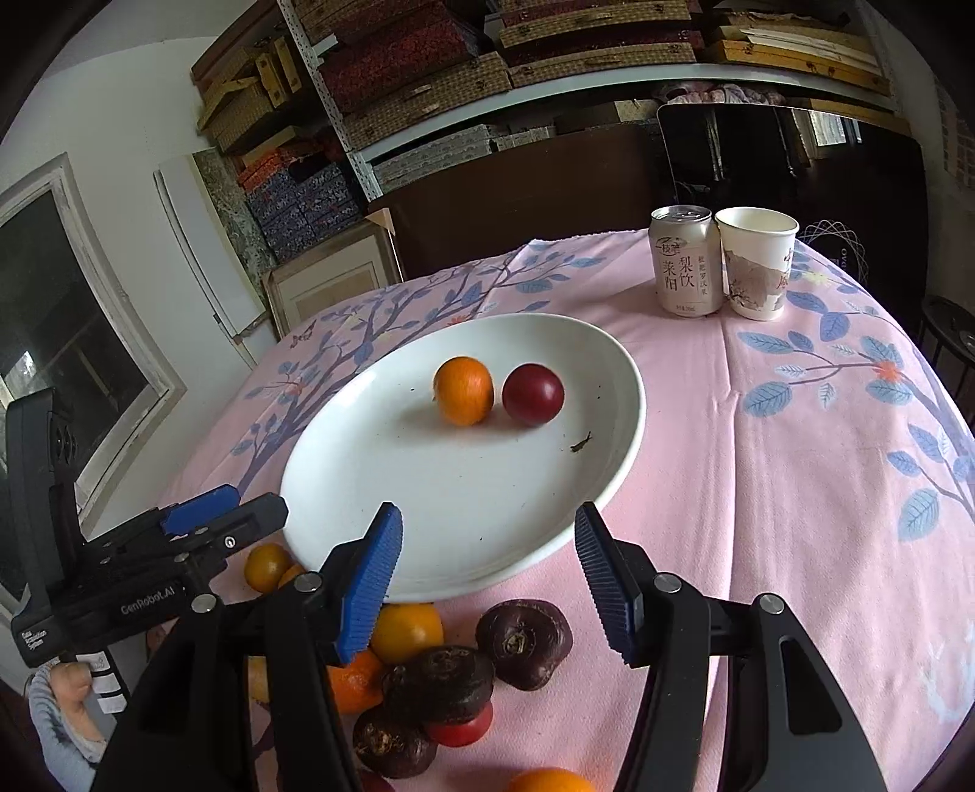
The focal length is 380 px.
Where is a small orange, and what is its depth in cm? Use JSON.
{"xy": [462, 383], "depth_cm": 24.4}
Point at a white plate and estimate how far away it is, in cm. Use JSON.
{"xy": [489, 496], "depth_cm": 21.9}
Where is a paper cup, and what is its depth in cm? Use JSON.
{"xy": [756, 237], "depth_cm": 20.1}
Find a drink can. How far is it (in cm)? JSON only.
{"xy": [685, 240], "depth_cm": 24.4}
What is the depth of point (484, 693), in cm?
11.2
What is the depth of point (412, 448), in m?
0.276
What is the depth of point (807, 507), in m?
0.137
